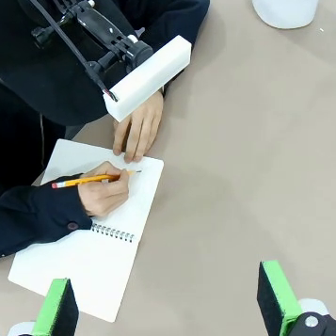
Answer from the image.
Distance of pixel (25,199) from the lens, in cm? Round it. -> Pixel (25,199) sits about 51 cm away.
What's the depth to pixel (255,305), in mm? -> About 484 mm.
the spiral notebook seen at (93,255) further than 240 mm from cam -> Yes
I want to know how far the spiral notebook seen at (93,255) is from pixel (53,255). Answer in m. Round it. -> It comes to 0.07 m.
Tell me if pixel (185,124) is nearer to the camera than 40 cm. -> No
